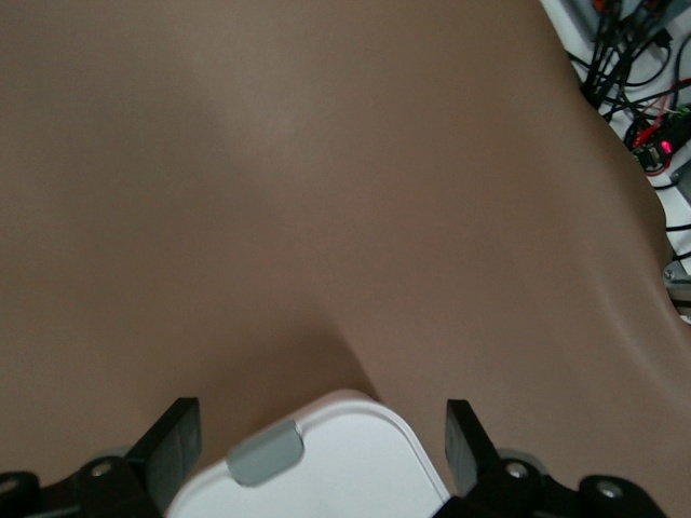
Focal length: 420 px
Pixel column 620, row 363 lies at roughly 526 millimeters from the camera.
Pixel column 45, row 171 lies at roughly 501 millimeters from the camera.
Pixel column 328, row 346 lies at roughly 510 millimeters from the camera.
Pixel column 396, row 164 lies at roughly 519 millimeters from the camera.
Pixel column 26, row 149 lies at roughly 500 millimeters from the camera.
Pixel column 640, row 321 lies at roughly 526 millimeters from the camera.
